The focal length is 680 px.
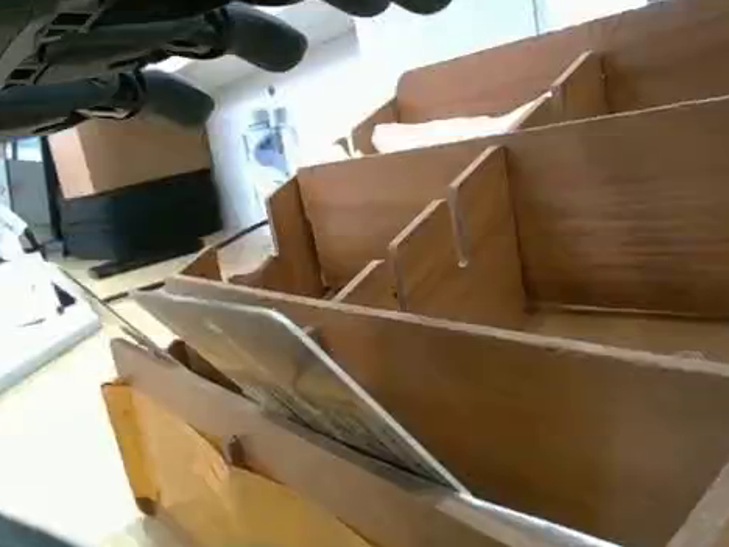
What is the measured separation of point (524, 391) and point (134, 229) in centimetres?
114.9

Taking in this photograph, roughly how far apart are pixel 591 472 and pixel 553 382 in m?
0.016

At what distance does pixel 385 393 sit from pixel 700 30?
13.3 centimetres

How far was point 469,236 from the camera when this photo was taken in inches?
7.42

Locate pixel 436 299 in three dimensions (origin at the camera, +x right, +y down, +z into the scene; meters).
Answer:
(0.019, 0.007, 0.184)

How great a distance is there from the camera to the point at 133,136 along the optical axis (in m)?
1.173

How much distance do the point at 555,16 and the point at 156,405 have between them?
1.726ft

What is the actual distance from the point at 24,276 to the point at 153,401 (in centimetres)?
38.3

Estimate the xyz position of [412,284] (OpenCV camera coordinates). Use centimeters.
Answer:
(1.2, 0.3, 17.8)

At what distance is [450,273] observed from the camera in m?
0.187

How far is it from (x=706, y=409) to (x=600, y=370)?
1.5 cm

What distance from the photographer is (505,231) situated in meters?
0.197

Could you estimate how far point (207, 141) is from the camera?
4.017 feet

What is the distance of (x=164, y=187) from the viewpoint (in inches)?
47.09

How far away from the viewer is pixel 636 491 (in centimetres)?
10.9

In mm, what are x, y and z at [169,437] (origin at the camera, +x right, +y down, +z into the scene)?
(-68, 57, 229)

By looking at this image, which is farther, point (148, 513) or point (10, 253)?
point (10, 253)

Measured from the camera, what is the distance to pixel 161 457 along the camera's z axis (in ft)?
0.793

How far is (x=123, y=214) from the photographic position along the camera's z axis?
1167mm
